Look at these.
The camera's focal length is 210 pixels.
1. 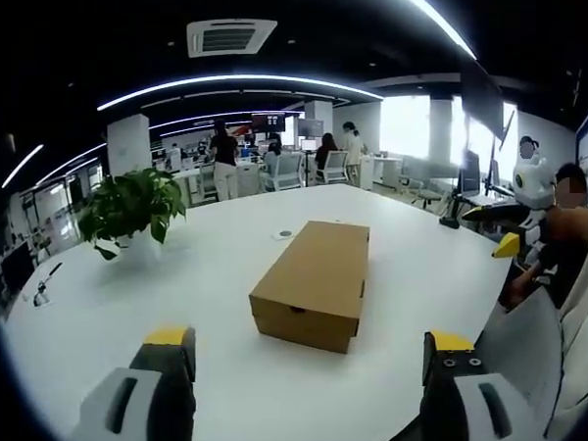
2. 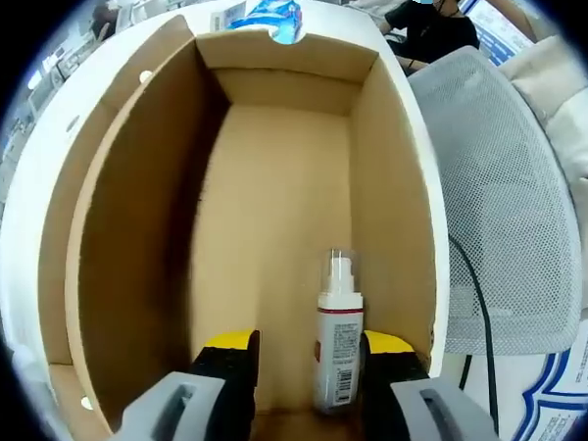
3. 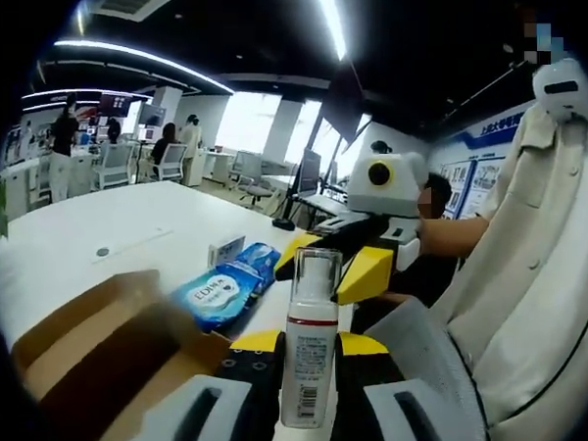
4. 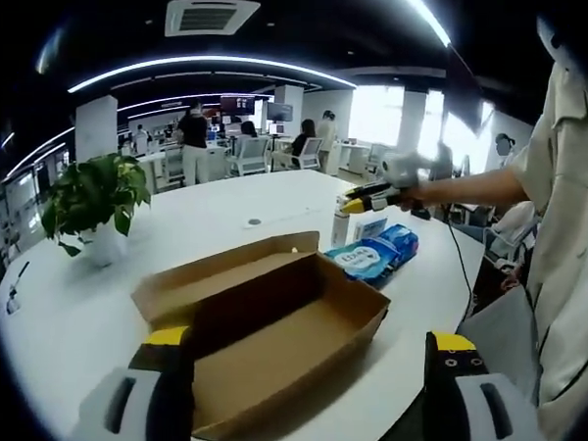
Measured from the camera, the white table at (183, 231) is 0.57 metres away.
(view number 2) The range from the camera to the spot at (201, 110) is 0.16 metres.
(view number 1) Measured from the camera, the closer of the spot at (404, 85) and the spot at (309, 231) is the spot at (309, 231).
